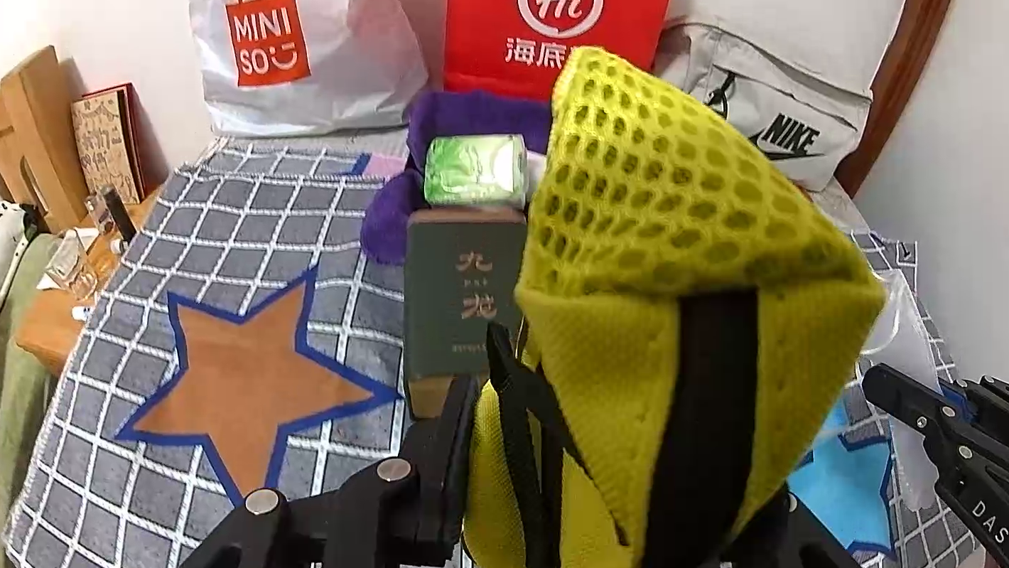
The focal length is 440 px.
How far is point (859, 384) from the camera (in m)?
0.30
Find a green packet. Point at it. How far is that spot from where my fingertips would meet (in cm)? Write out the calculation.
Where the fingertips would meet: pixel (518, 389), depth: about 13.1 cm
Green packet: pixel (468, 168), depth: about 32.3 cm
Ahead = object depth - fingertip depth = 32.3 - 13.1 = 19.2 cm
Right of the fingertips: about -3.8 cm
Down from the fingertips: about -11.6 cm
Total distance = sqrt(ahead^2 + right^2 + down^2) = sqrt(19.2^2 + (-3.8)^2 + (-11.6)^2) = 22.8 cm
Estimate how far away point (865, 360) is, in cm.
31.9
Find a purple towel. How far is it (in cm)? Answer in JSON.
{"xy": [437, 114], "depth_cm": 42.7}
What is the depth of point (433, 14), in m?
0.46
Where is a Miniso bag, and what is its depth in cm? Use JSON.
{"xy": [306, 43], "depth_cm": 31.1}
